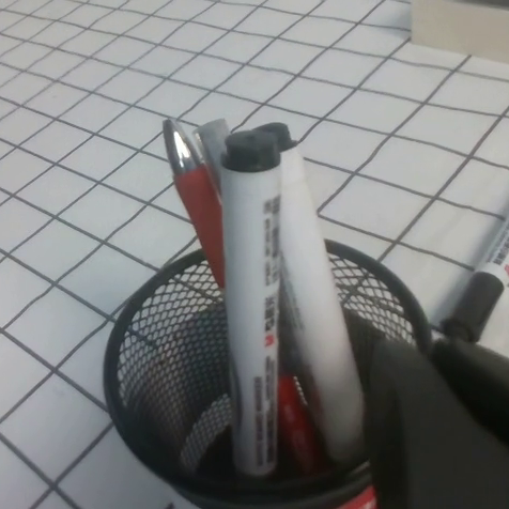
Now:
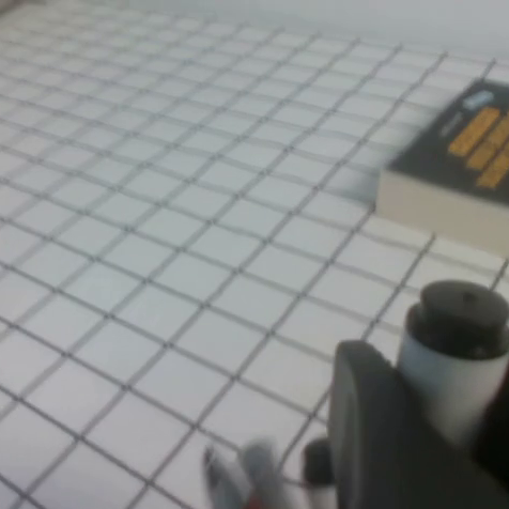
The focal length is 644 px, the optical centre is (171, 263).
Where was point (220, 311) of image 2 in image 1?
hidden
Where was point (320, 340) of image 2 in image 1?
[334, 154]
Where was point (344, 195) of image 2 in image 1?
[384, 25]
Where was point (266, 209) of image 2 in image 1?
[301, 47]
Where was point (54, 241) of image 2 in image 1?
[96, 93]
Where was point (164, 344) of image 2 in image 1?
hidden
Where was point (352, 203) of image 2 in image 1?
[390, 32]
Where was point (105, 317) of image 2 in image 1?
[136, 151]
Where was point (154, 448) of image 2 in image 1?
[167, 247]
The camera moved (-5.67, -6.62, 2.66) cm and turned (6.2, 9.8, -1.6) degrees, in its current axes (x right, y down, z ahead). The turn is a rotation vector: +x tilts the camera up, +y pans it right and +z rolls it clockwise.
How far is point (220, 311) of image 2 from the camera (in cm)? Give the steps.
Same point in image 1: hidden, so can't triangulate
Depth by eye ≈ 41.1 cm
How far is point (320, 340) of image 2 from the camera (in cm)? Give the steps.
Same point in image 1: (334, 154)
Lens distortion: small
Corrected for the turn = (334, 154) rotated by (-6.2, -9.8, 1.6) degrees = (221, 230)
Disparity in y = 230 − 340 = -110 px
Pixels from centre = 230 − 263 = -33 px
Depth = (focal length × move down − pixels from centre × move ahead) / disparity = (644 × (-6.62) − (-33) × 2.66) / (-110) = (-4263.28 − (-87.78)) / (-110) = -4175.5 / (-110) = 38.0 cm
